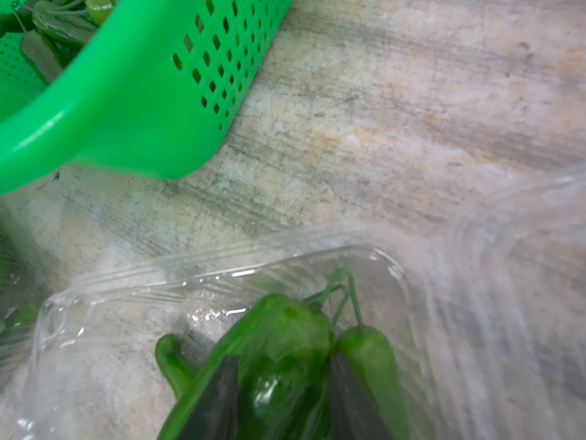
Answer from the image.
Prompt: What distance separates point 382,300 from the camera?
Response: 12.9 cm

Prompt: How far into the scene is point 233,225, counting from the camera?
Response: 15.2 cm

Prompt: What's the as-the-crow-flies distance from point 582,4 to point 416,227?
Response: 12.3 cm

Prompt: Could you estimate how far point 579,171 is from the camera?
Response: 12.3 cm

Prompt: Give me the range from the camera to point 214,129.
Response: 13.6 cm

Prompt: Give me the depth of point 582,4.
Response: 13.6 cm

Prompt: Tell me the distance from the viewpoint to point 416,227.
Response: 13.2 cm

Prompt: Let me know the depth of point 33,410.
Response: 15.5 cm

